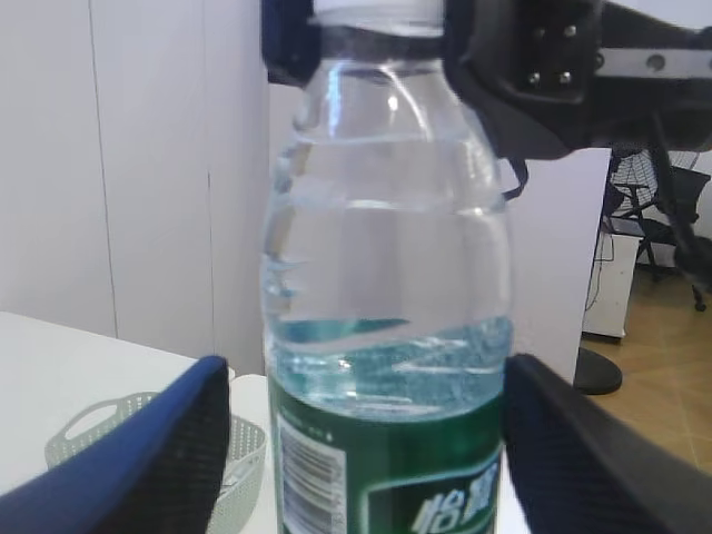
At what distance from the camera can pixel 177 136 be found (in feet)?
5.025

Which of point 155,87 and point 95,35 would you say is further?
point 155,87

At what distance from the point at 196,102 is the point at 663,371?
7.160 feet

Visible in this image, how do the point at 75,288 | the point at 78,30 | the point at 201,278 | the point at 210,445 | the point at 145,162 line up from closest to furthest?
the point at 210,445, the point at 78,30, the point at 75,288, the point at 145,162, the point at 201,278

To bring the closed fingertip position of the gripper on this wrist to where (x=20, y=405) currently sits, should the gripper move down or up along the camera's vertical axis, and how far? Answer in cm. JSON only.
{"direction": "down", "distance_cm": 19.5}

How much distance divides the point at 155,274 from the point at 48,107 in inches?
21.29

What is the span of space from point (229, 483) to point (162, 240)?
1.138 metres

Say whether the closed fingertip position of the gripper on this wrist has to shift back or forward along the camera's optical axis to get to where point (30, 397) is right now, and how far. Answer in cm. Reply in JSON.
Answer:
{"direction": "forward", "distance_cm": 70.0}

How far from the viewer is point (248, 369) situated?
213.5cm

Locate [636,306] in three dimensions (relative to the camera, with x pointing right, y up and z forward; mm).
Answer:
(1585, -327, 3124)

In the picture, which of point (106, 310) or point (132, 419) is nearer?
point (132, 419)

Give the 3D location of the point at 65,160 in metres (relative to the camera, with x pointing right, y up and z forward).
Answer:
(-0.647, 0.195, 1.222)

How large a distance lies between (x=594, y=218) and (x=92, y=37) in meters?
1.325

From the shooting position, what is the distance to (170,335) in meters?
1.664

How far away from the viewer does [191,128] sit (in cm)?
158.4

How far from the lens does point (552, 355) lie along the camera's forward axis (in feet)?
5.363

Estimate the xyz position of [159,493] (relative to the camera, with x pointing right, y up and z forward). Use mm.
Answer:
(-30, -37, 83)

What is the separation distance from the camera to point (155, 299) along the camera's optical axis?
1.568m

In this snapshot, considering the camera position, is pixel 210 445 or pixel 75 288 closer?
pixel 210 445

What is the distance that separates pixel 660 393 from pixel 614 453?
2.500m

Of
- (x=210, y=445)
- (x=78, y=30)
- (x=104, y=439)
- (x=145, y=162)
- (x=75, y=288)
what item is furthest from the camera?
(x=145, y=162)

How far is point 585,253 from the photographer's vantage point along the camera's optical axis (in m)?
1.532

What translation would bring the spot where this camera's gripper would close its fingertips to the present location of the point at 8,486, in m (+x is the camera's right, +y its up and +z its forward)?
(-0.406, -0.244, 0.517)

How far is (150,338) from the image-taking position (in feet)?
5.192

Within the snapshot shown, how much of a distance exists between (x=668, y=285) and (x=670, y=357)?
115.6 cm

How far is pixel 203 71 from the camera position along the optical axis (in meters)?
1.587

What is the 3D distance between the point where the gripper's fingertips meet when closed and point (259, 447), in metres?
0.494
